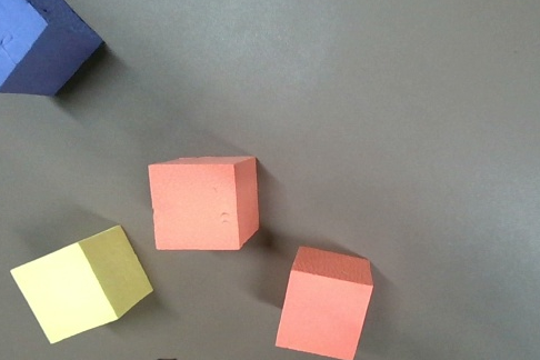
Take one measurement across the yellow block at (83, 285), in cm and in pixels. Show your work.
Real size ≈ 6.4 cm
Edges: (67, 245), (100, 325)
Apparent size = √((100 - 67)² + (325 - 245)²) = 87 px
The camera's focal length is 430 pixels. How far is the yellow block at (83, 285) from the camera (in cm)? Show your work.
Distance = focal length × real size / apparent size = 430 × 6.4 / 87 = 31.6 cm
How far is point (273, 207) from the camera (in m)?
0.35
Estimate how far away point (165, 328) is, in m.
0.38
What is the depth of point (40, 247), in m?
0.37
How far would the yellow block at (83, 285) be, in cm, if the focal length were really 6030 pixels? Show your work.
Distance = focal length × real size / apparent size = 6030 × 6.4 / 87 = 443.6 cm
